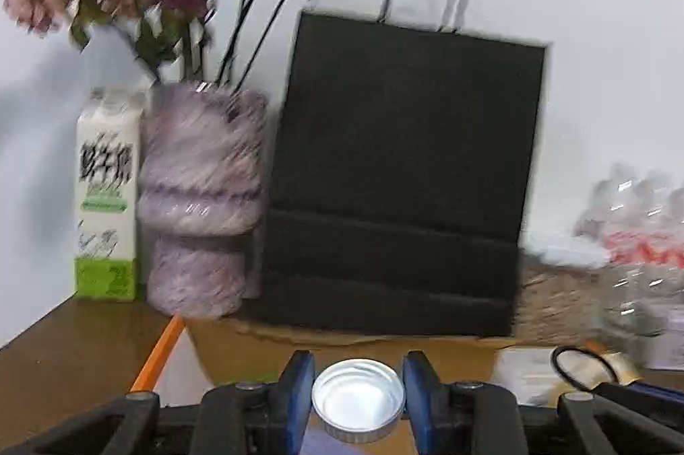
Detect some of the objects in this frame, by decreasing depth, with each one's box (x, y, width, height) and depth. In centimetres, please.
clear plastic water bottle: [635, 171, 40, 128], 57.2 cm
clear plastic water bottle: [600, 163, 42, 163], 55.9 cm
white green milk carton: [75, 91, 68, 210], 48.7 cm
black paper bag: [253, 12, 293, 323], 48.6 cm
purple marbled vase: [138, 84, 128, 233], 46.5 cm

